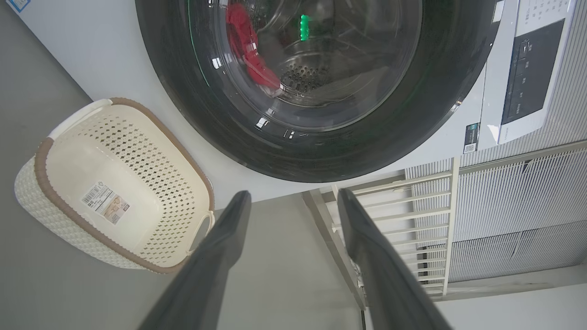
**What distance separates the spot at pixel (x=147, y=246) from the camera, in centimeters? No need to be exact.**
45 centimeters

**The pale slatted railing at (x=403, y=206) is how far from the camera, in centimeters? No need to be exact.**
168 centimeters

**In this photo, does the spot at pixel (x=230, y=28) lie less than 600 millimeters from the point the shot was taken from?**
yes

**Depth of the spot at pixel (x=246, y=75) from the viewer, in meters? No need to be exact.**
0.41 meters

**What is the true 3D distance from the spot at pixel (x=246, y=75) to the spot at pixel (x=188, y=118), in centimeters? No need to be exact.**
13 centimeters

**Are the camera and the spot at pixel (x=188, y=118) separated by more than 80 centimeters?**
no

